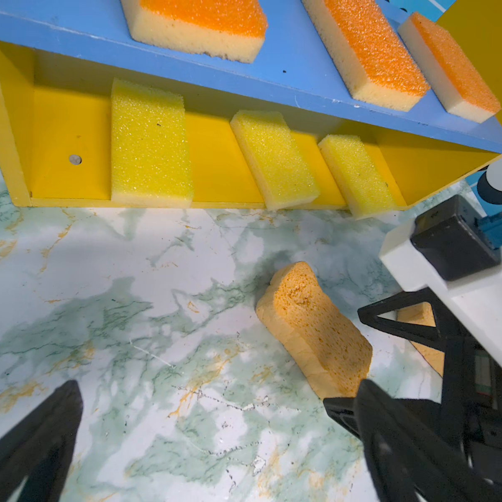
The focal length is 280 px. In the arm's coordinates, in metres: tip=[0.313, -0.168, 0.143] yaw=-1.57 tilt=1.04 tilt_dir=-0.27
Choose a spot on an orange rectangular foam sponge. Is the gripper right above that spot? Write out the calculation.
Orange rectangular foam sponge: pixel (385, 80)
Going straight down, the gripper lands at: (135, 401)
Offset right in the image ≈ 0.116 m
Offset up in the image ≈ 0.182 m
Image right, in the arm's axes = (cos(yaw), sin(yaw)) = (cos(-1.57), sin(-1.57)) = (0.001, -1.000)
Image up, in the arm's axes = (-sin(yaw), cos(yaw)) = (1.000, 0.001)
Move = offset right * image right + offset up * image up = 0.116 * (0.001, -1.000) + 0.182 * (1.000, 0.001) = (0.182, -0.116) m
Goal = tip + move = (0.313, -0.168) + (0.182, -0.116) = (0.495, -0.284) m
Distance to move = sqrt(0.182^2 + (-0.116)^2) = 0.216 m
Lined up (within 0.02 m)? 0.216 >= 0.02, so no
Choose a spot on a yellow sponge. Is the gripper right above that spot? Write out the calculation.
Yellow sponge: pixel (150, 166)
Going straight down, the gripper lands at: (135, 401)
Offset right in the image ≈ -0.017 m (measured in the arm's xy plane; from this camera angle, the point appears right of the landing spot)
Offset up in the image ≈ 0.167 m
Image right, in the arm's axes = (cos(yaw), sin(yaw)) = (cos(-1.57), sin(-1.57)) = (0.001, -1.000)
Image up, in the arm's axes = (-sin(yaw), cos(yaw)) = (1.000, 0.001)
Move = offset right * image right + offset up * image up = -0.017 * (0.001, -1.000) + 0.167 * (1.000, 0.001) = (0.167, 0.017) m
Goal = tip + move = (0.313, -0.168) + (0.167, 0.017) = (0.480, -0.151) m
Distance to move = sqrt(0.167^2 + 0.017^2) = 0.168 m
Lined up (within 0.02 m)? 0.168 >= 0.02, so no
